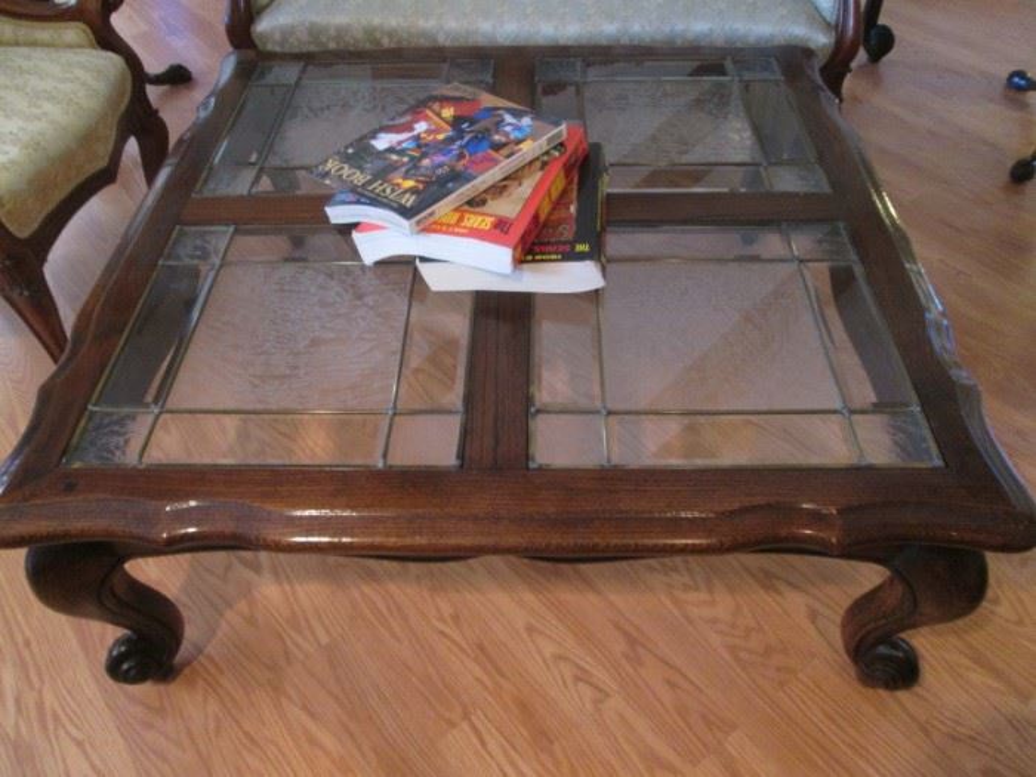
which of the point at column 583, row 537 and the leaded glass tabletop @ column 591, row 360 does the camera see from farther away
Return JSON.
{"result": "leaded glass tabletop @ column 591, row 360"}
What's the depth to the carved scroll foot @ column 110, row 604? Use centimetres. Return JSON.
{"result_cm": 116}
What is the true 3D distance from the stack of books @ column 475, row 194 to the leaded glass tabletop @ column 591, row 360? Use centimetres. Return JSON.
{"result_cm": 24}
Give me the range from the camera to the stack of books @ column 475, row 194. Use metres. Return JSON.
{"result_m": 1.14}
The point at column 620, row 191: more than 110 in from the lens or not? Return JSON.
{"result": false}
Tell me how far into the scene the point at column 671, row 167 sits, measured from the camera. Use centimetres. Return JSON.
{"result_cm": 133}
